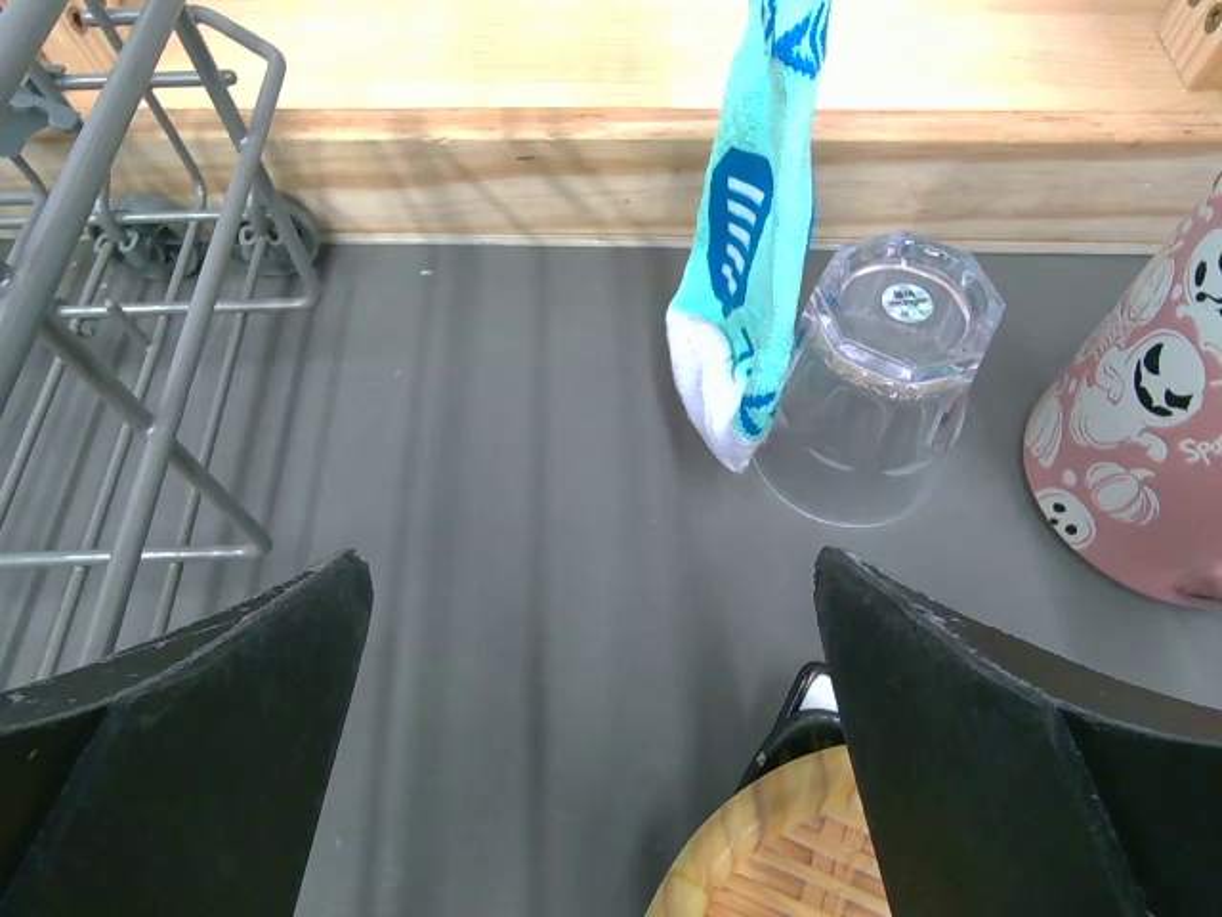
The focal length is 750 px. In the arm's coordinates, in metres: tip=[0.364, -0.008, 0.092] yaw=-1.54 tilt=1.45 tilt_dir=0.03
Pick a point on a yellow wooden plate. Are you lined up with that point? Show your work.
Yellow wooden plate: at (783, 862)
Where the gripper would land if lowered vertically: (606, 681)
Offset right in the image ≈ 0.037 m
Offset up in the image ≈ -0.050 m
Image right, in the arm's axes = (cos(yaw), sin(yaw)) = (cos(-1.54), sin(-1.54)) = (0.031, -1.000)
Image up, in the arm's axes = (-sin(yaw), cos(yaw)) = (1.000, 0.031)
Move = offset right × image right + offset up × image up = 0.037 × (0.031, -1.000) + (-0.050) × (1.000, 0.031) = (-0.049, -0.039) m
Goal = tip + move = (0.364, -0.008) + (-0.049, -0.039) = (0.315, -0.047) m
Length of the move = √((-0.049)² + (-0.039)²) = 0.063 m
Lined up (within 0.02 m)? 0.063 ≥ 0.02, so no
